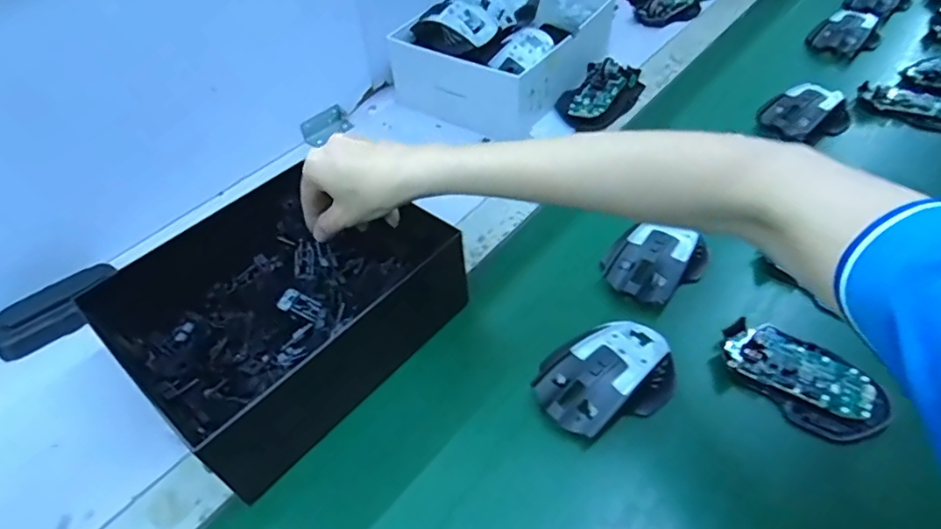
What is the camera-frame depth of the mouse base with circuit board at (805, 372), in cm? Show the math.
Edges: (721, 342), (887, 425)
Physical span across the line of sight ≈ 14.0 cm
Span in pixels = √((887 - 721)² + (425 - 342)²) = 186 px
Focal length ≈ 530 px
Distance from the camera = focal length · physical span / span in pixels = 530 · 14.0 / 186 = 39.9 cm
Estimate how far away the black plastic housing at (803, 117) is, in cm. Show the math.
Edges: (756, 116), (850, 116)
Physical span across the line of sight ≈ 10.7 cm
Span in pixels = 850 - 756 = 94 px
Distance from the camera = focal length · physical span / span in pixels = 530 · 10.7 / 94 = 60.3 cm
